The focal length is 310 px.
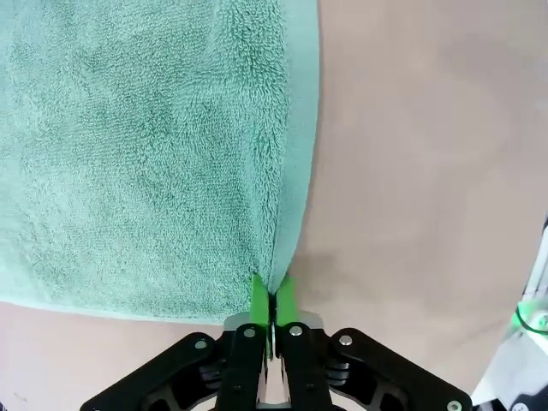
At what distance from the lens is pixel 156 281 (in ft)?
0.530

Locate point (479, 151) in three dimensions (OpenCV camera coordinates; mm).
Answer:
(104, -30, 131)

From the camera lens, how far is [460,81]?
4.72 inches

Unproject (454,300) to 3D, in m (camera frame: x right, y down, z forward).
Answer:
(0.110, 0.054, 0.161)

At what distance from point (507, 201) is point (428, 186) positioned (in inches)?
2.19

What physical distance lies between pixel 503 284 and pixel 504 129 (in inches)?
3.91

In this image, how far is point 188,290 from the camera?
6.41 inches

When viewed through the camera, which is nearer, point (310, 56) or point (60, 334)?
point (310, 56)

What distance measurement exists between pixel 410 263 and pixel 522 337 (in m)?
0.365

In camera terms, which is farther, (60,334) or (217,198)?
(60,334)

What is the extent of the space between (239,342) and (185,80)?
0.355 feet

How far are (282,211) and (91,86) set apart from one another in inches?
4.37

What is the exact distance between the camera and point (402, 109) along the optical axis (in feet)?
0.416

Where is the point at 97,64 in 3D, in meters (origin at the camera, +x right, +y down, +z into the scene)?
(-0.084, -0.070, 0.120)

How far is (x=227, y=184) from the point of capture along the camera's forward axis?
141 millimetres

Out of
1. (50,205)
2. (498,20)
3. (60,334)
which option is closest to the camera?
(498,20)

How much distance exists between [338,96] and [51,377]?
0.327 meters

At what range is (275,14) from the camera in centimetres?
11.1

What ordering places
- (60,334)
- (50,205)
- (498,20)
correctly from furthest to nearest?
(60,334) > (50,205) > (498,20)

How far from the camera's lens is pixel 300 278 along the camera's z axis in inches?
6.23

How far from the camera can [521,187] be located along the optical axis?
136 mm

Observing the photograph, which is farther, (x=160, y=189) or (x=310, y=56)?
(x=160, y=189)

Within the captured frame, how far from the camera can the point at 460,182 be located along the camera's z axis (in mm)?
137
